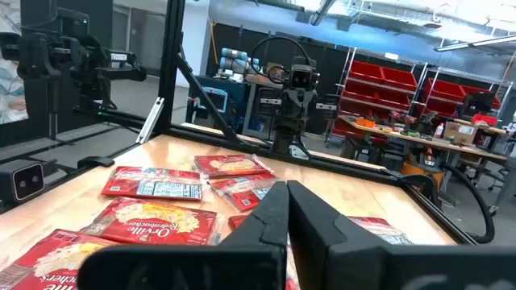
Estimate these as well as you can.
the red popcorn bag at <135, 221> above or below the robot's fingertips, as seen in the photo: below
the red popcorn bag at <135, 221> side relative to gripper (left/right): left
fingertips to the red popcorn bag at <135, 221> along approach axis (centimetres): 20.2
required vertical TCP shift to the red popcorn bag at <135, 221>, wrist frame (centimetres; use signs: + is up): -16.4
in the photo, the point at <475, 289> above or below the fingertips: below
